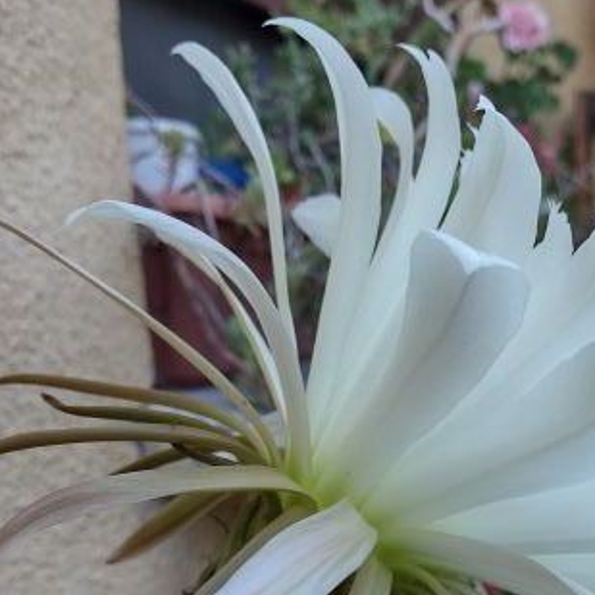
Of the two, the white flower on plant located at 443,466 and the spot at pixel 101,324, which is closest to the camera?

white flower on plant located at 443,466

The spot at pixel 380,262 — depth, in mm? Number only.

322

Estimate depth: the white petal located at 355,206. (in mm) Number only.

320

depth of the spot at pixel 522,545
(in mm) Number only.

309

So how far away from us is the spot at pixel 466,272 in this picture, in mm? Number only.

290

